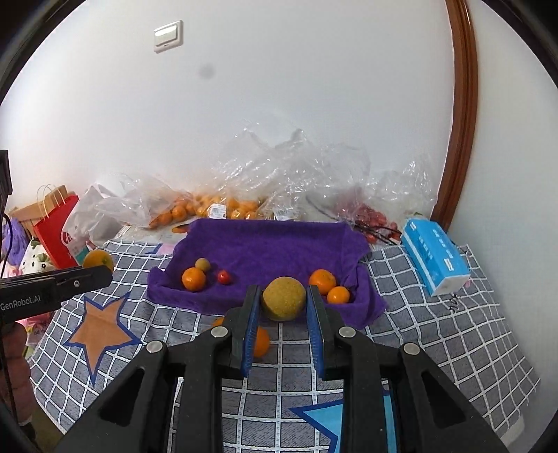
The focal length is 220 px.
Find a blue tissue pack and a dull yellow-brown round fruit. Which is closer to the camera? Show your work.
Blue tissue pack: pixel (436, 258), depth ~ 30.3 cm
Dull yellow-brown round fruit: pixel (283, 298), depth ~ 10.6 cm
Depths: 10.6 < 30.3
Closer: dull yellow-brown round fruit
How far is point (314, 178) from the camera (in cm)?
41.8
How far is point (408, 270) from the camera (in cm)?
35.1
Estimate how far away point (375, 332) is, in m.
0.269
